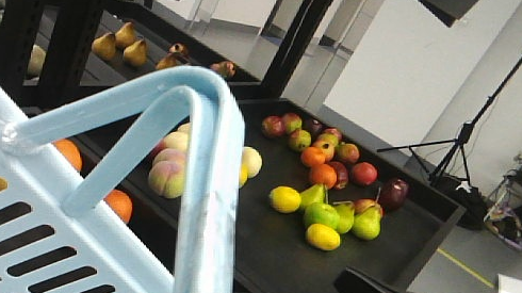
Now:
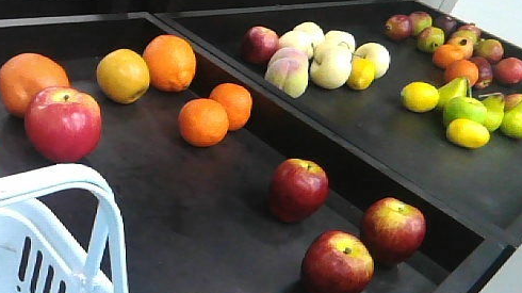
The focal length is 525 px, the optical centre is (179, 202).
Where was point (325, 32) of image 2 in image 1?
hidden
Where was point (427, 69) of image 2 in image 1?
[295, 167]
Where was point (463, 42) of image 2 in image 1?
[326, 145]
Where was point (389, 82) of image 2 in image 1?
[260, 183]
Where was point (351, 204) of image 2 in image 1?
out of view
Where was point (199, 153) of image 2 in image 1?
hidden
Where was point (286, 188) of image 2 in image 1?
out of view
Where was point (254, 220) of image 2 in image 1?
out of view
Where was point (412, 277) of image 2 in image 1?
out of view
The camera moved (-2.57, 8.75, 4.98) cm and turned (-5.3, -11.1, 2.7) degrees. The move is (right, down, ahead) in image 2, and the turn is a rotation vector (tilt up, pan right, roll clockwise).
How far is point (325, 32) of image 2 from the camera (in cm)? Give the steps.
In image 1: hidden, so can't triangulate
Depth by eye ≈ 141.8 cm
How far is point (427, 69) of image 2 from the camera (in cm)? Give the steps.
In image 1: (295, 167)
Lens distortion: small
Corrected for the turn = (295, 167) rotated by (5.3, 11.1, -2.7) degrees = (407, 105)
Disparity in y = 105 - 69 = 36 px
Pixels from centre = 105 - 202 = -97 px
Depth = (focal length × move down - pixels from centre × move ahead) / disparity = (525 × 8.75 - (-97) × 4.98) / 36 = (4593.75 - (-483.06)) / 36 = 5076.81 / 36 = 141.0 cm
